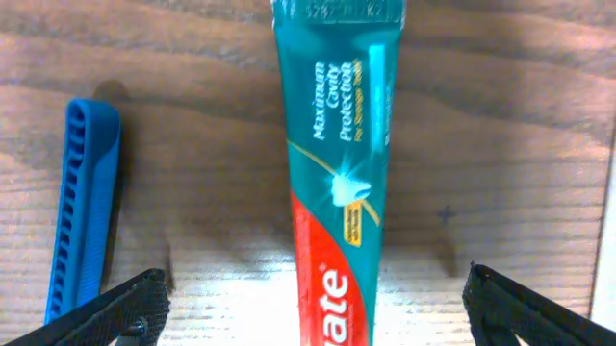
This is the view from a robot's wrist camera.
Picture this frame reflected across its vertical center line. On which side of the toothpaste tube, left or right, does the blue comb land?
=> right
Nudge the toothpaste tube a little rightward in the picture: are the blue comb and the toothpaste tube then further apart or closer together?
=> further apart
